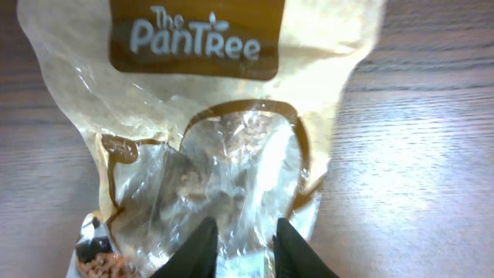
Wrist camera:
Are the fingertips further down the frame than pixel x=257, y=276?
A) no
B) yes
A) no
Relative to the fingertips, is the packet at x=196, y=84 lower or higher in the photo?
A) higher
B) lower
A) higher
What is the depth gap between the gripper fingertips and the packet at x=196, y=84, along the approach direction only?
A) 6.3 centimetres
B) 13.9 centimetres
A) 6.3 centimetres
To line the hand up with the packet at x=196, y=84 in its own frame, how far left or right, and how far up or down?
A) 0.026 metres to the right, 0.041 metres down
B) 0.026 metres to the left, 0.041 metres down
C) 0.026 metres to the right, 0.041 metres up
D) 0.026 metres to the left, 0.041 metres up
D) 0.026 metres to the left, 0.041 metres up
